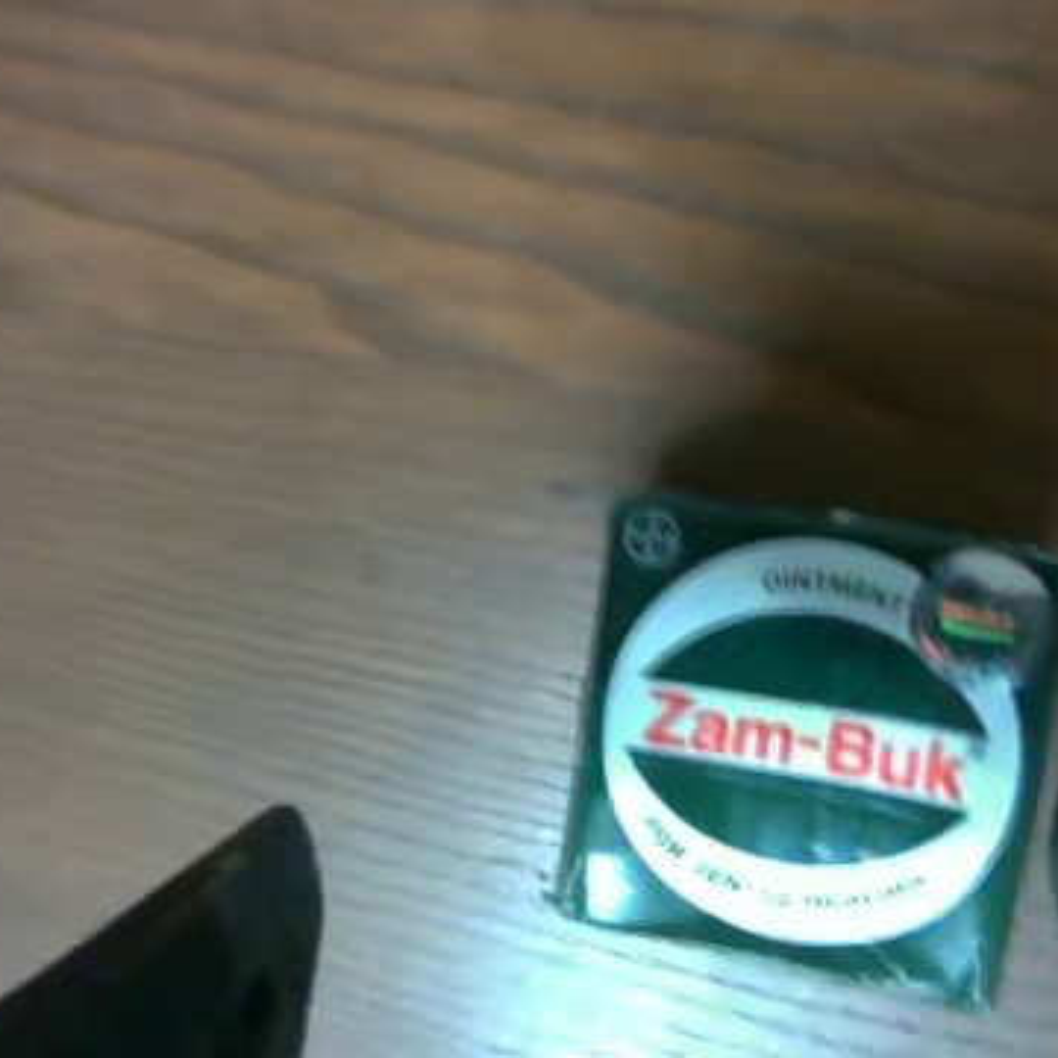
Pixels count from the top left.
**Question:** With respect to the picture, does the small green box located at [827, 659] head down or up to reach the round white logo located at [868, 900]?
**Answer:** down

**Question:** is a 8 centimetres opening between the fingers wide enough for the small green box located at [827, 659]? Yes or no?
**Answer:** yes

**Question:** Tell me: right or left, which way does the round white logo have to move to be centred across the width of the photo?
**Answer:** left

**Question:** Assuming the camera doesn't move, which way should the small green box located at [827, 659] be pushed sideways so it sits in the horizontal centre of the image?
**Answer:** left

